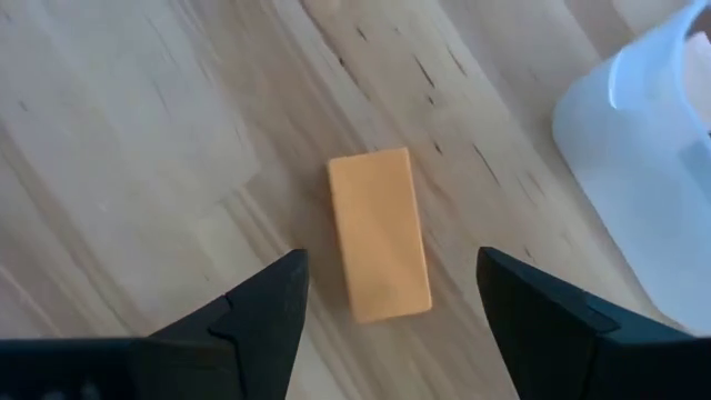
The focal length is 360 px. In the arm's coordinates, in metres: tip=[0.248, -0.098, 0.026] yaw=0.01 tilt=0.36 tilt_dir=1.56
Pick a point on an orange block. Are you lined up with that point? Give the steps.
Orange block: pixel (371, 177)
Where the gripper would land: (390, 250)
Offset right in the image ≈ -0.008 m
Offset up in the image ≈ 0.027 m
Image right, in the arm's axes = (cos(yaw), sin(yaw)) = (cos(0.01), sin(0.01)) = (1.000, 0.010)
Image up, in the arm's axes = (-sin(yaw), cos(yaw)) = (-0.010, 1.000)
Move = offset right × image right + offset up × image up = -0.008 × (1.000, 0.010) + 0.027 × (-0.010, 1.000) = (-0.008, 0.027) m
Target = tip + move = (0.248, -0.098) + (-0.008, 0.027) = (0.240, -0.071) m
Length of the move = √((-0.008)² + 0.027²) = 0.028 m
Lined up (within 0.02 m)? 0.028 ≥ 0.02, so no
